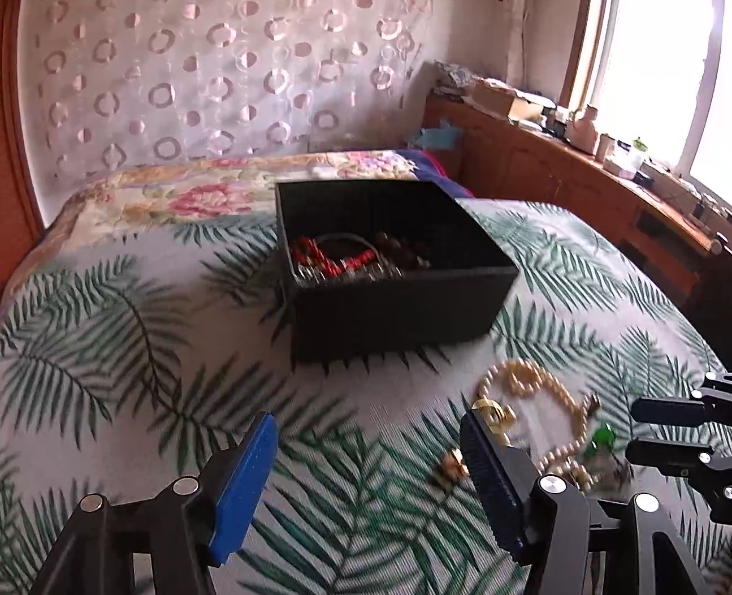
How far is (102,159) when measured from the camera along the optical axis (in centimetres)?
142.8

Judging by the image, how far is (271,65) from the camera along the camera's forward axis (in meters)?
1.545

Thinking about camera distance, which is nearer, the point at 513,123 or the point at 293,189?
the point at 293,189

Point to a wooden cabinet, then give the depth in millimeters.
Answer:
(625, 197), 1001 millimeters

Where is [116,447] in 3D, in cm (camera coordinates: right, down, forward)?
(-12.8, 7.3, 13.1)

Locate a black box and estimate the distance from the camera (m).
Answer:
(399, 283), 0.164 m

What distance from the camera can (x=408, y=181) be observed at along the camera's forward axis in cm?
26.5

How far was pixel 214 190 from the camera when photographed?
101.9 cm

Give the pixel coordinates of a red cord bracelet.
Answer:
[336,257]

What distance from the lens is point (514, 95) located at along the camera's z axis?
1.394m

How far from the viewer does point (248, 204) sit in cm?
94.9

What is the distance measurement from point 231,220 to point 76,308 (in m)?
0.162

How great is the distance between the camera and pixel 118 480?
11.9 centimetres

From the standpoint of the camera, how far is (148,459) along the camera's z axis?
0.430 feet

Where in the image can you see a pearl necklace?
(551,412)

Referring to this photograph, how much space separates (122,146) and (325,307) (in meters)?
2.048

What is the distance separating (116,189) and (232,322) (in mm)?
1136

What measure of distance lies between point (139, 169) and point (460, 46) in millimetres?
1994

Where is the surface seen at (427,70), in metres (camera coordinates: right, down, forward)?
(0.382, -1.457, 1.850)

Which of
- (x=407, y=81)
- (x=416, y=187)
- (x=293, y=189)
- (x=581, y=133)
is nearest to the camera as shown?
(x=293, y=189)

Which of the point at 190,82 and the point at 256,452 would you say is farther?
the point at 190,82
